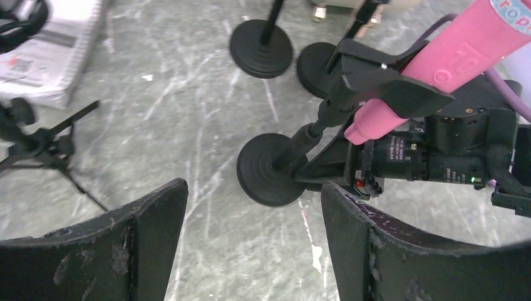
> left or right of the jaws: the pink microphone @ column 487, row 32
right
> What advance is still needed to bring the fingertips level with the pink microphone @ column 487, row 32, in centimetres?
5.4
